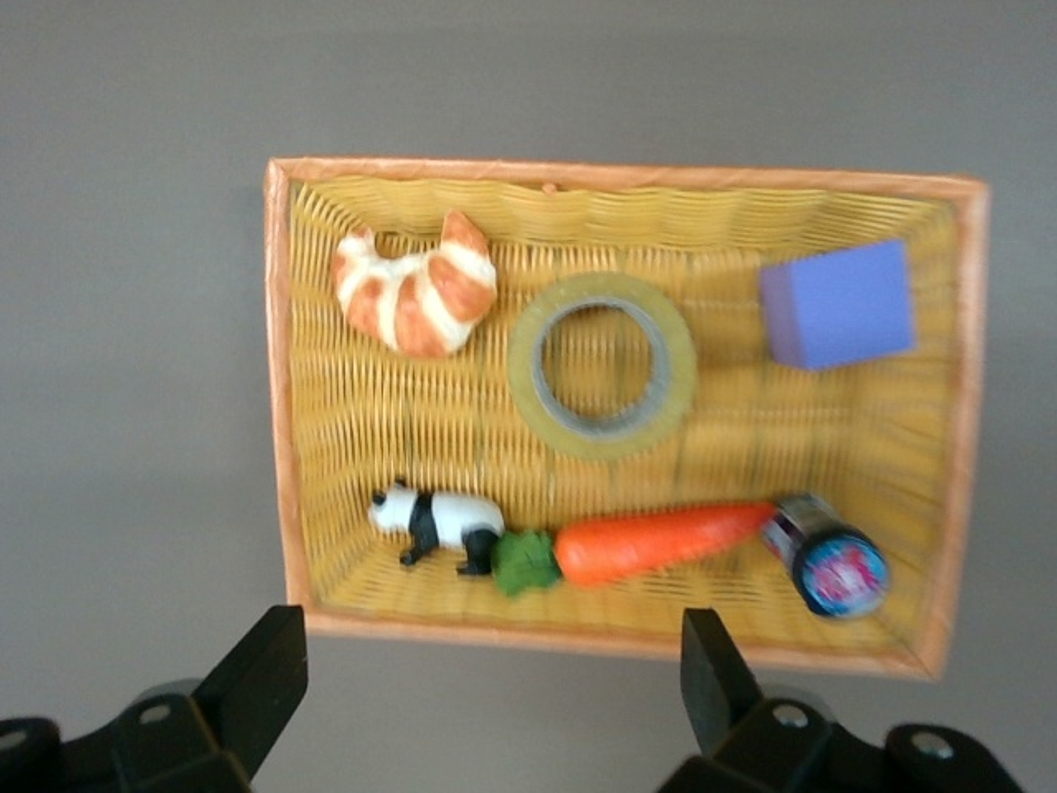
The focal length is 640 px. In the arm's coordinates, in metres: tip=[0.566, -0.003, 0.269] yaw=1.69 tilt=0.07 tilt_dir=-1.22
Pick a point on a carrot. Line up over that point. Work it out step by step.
Carrot: at (597, 549)
Where the gripper would land: (547, 453)
Offset right in the image: about 0.031 m
Offset up in the image: about -0.057 m
Image right, in the arm's axes = (cos(yaw), sin(yaw)) = (cos(1.69), sin(1.69)) = (-0.119, 0.993)
Image up, in the arm's axes = (-sin(yaw), cos(yaw)) = (-0.993, -0.119)
Move = offset right * image right + offset up * image up = 0.031 * (-0.119, 0.993) + (-0.057) * (-0.993, -0.119) = (0.053, 0.038) m
Goal = tip + move = (0.566, -0.003) + (0.053, 0.038) = (0.619, 0.035) m
Length of the move = sqrt(0.053^2 + 0.038^2) = 0.065 m
Lined up already (within 0.02 m)? 0.065 >= 0.02, so no
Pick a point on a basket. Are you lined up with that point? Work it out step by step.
Basket: at (876, 436)
Where the gripper would land: (547, 453)
Offset right in the image: about 0.208 m
Offset up in the image: about 0.012 m
Image right, in the arm's axes = (cos(yaw), sin(yaw)) = (cos(1.69), sin(1.69)) = (-0.119, 0.993)
Image up, in the arm's axes = (-sin(yaw), cos(yaw)) = (-0.993, -0.119)
Move = offset right * image right + offset up * image up = 0.208 * (-0.119, 0.993) + 0.012 * (-0.993, -0.119) = (-0.037, 0.205) m
Goal = tip + move = (0.566, -0.003) + (-0.037, 0.205) = (0.529, 0.202) m
Length of the move = sqrt((-0.037)^2 + 0.205^2) = 0.208 m
Lined up (within 0.02 m)? 0.208 >= 0.02, so no
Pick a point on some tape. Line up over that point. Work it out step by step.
Tape: at (644, 422)
Where the gripper would land: (547, 453)
Offset right in the image: about 0.061 m
Offset up in the image: about 0.027 m
Image right, in the arm's axes = (cos(yaw), sin(yaw)) = (cos(1.69), sin(1.69)) = (-0.119, 0.993)
Image up, in the arm's axes = (-sin(yaw), cos(yaw)) = (-0.993, -0.119)
Move = offset right * image right + offset up * image up = 0.061 * (-0.119, 0.993) + 0.027 * (-0.993, -0.119) = (-0.034, 0.057) m
Goal = tip + move = (0.566, -0.003) + (-0.034, 0.057) = (0.532, 0.054) m
Length of the move = sqrt((-0.034)^2 + 0.057^2) = 0.066 m
Lined up already (within 0.02 m)? 0.066 >= 0.02, so no
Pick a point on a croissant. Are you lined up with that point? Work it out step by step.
Croissant: at (417, 301)
Where the gripper would land: (547, 453)
Offset right in the image: about -0.072 m
Offset up in the image: about 0.101 m
Image right, in the arm's axes = (cos(yaw), sin(yaw)) = (cos(1.69), sin(1.69)) = (-0.119, 0.993)
Image up, in the arm's axes = (-sin(yaw), cos(yaw)) = (-0.993, -0.119)
Move = offset right * image right + offset up * image up = -0.072 * (-0.119, 0.993) + 0.101 * (-0.993, -0.119) = (-0.092, -0.084) m
Goal = tip + move = (0.566, -0.003) + (-0.092, -0.084) = (0.474, -0.087) m
Length of the move = sqrt((-0.092)^2 + (-0.084)^2) = 0.125 m
Lined up (within 0.02 m)? 0.125 >= 0.02, so no
